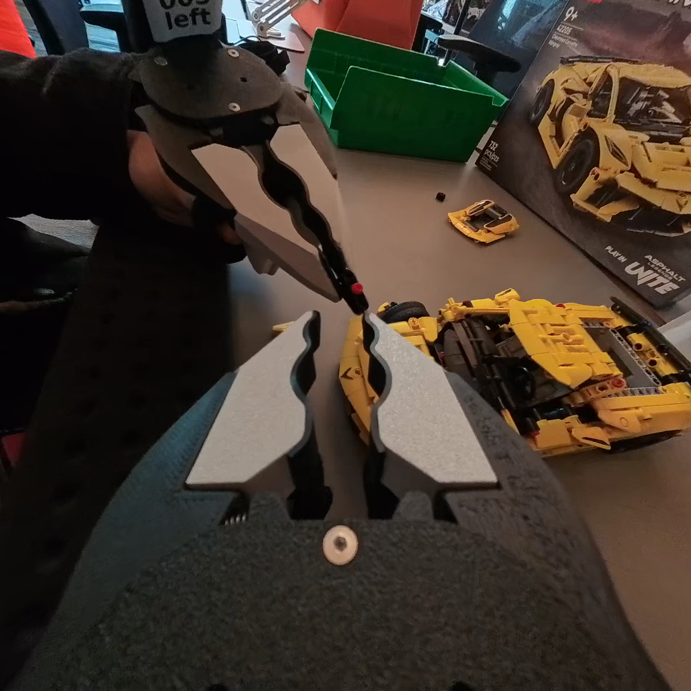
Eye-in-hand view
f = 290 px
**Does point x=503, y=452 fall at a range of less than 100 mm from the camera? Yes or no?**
yes

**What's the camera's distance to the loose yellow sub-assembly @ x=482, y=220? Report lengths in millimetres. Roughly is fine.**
Around 425 mm.

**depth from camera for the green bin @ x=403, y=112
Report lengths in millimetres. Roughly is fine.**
Estimated at 449 mm.

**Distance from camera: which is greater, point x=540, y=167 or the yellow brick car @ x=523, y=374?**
point x=540, y=167

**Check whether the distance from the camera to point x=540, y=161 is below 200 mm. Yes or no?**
no

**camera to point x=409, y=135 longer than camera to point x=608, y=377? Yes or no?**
yes

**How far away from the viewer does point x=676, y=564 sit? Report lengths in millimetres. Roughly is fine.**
Close to 192 mm.

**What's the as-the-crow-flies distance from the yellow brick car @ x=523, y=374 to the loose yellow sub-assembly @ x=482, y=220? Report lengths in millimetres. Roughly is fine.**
I get 310 mm.

